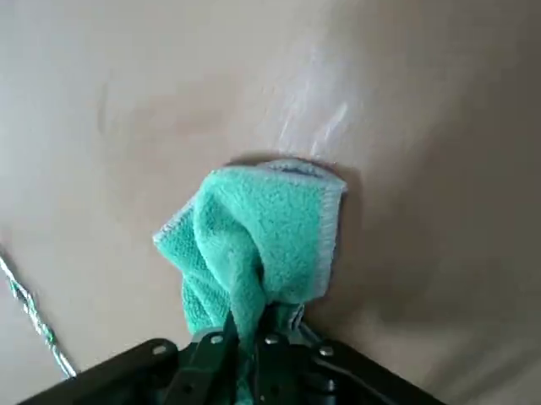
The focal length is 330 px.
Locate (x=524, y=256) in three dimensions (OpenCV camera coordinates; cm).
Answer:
(8.1, 1.6, 10.5)

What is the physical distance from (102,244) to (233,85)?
14.1 cm

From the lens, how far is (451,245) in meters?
0.11

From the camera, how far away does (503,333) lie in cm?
11.8

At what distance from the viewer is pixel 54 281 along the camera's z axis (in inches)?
10.01

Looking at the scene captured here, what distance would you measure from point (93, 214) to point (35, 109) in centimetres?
6.5

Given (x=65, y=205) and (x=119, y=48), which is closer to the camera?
(x=119, y=48)

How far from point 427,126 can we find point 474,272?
55 millimetres

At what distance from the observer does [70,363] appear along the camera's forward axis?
309 millimetres

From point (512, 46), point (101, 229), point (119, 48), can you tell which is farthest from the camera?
point (101, 229)

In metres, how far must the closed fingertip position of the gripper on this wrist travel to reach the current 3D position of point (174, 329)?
0.08

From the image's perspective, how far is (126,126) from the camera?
15.6 centimetres

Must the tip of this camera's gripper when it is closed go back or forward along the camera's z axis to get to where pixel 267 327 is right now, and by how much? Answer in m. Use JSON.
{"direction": "back", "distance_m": 0.033}

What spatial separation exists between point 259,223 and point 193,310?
0.195 feet

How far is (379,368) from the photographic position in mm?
94

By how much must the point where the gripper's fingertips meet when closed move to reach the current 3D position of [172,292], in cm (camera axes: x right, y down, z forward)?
(-5.0, 0.0, 3.8)

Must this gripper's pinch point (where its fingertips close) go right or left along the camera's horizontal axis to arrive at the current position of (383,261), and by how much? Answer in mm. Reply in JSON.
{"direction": "right", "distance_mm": 52}

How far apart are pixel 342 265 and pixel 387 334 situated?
37 mm

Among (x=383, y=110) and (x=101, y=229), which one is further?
(x=101, y=229)

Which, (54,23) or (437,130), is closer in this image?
(437,130)

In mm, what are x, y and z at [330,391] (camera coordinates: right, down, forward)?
(18, 56, 99)

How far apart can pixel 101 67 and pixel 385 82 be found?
12.5 centimetres

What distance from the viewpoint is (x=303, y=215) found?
12.4 centimetres

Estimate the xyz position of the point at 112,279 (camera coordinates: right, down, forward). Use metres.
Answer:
(-0.106, 0.048, 0.217)

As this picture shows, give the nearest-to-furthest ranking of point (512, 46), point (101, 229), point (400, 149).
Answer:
point (512, 46), point (400, 149), point (101, 229)

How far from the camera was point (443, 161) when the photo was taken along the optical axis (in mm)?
104

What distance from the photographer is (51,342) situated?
0.989 feet
